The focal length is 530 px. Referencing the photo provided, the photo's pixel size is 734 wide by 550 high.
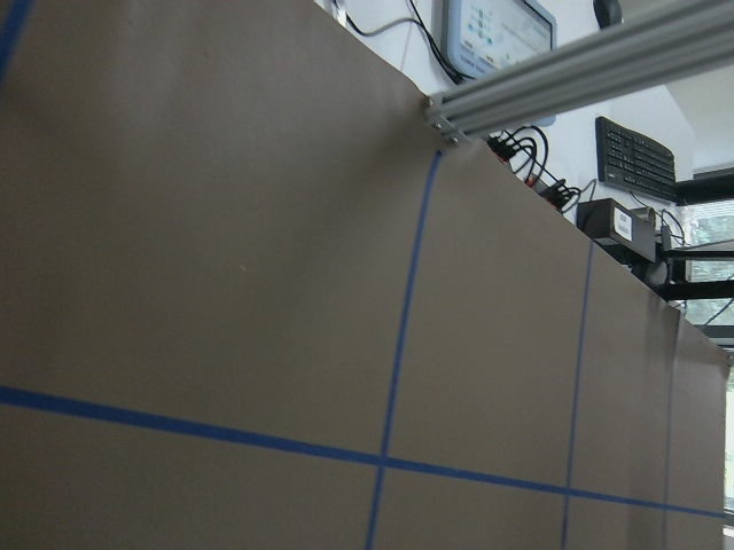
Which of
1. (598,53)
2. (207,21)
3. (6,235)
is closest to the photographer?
(6,235)

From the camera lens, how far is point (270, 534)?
450 millimetres

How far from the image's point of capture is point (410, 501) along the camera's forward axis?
0.566 meters

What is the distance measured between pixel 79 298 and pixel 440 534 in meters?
0.455

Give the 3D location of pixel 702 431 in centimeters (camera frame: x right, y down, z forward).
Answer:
(76.6, 35.2, 121.0)

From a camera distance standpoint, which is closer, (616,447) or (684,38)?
(684,38)

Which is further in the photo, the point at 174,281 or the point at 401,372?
the point at 401,372

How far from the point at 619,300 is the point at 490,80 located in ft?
1.830

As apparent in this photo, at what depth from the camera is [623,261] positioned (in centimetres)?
114.7

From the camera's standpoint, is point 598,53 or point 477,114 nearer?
point 598,53

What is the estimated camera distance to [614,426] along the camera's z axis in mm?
908

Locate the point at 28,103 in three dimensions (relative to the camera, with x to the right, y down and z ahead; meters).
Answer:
(-0.222, -0.114, 0.348)

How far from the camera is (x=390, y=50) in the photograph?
0.709 metres

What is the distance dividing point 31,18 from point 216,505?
37.4 cm

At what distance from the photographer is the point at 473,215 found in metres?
0.668

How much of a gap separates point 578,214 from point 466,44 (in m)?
0.455

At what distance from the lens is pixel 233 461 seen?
432mm

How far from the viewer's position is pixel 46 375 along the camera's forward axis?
13.66 inches

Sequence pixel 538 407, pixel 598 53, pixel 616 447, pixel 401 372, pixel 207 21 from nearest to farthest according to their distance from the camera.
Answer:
1. pixel 207 21
2. pixel 598 53
3. pixel 401 372
4. pixel 538 407
5. pixel 616 447

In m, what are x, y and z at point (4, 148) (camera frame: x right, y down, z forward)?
(-0.231, -0.082, 0.338)

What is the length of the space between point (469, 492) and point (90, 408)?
1.465ft

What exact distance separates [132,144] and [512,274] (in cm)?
50.5

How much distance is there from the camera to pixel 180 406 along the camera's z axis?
40.6 centimetres
